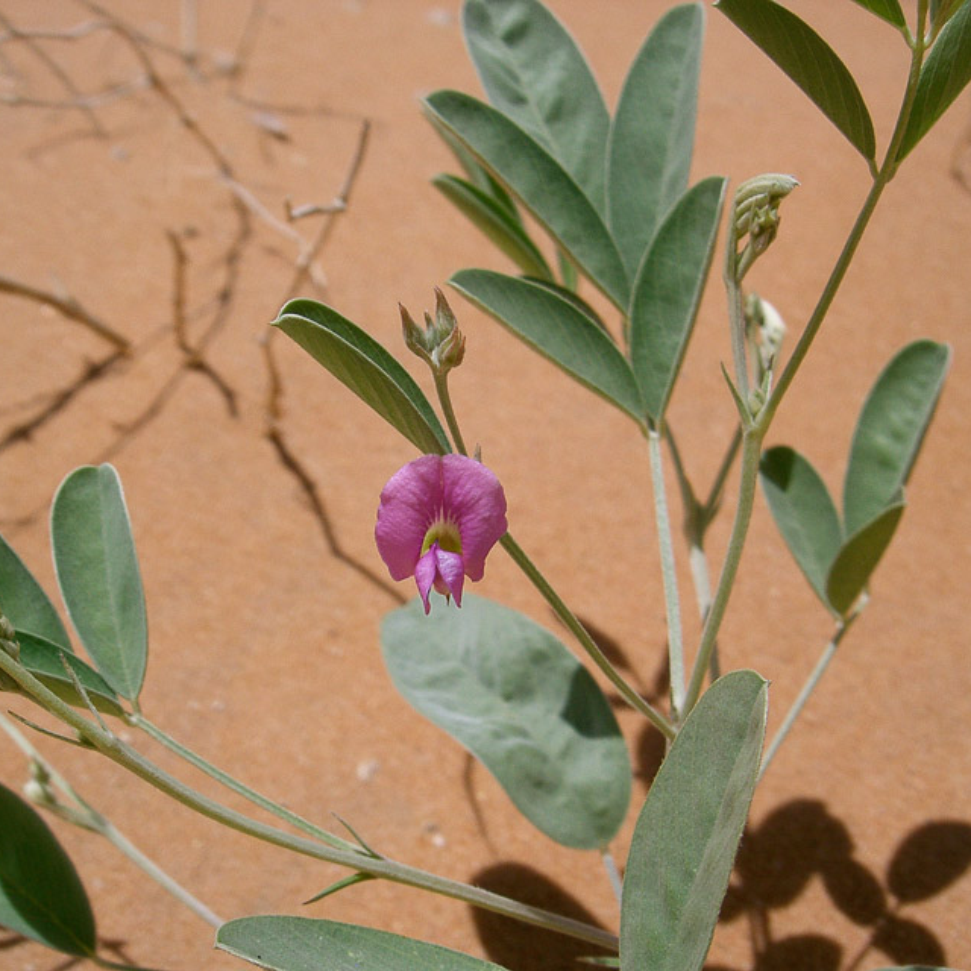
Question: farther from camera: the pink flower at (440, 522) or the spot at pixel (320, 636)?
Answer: spot at pixel (320, 636)

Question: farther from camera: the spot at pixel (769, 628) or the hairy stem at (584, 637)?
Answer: spot at pixel (769, 628)

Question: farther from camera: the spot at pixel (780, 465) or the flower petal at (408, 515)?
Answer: spot at pixel (780, 465)

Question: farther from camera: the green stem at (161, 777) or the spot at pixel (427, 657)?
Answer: spot at pixel (427, 657)

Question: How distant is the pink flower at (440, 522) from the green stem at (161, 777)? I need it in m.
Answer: 0.038

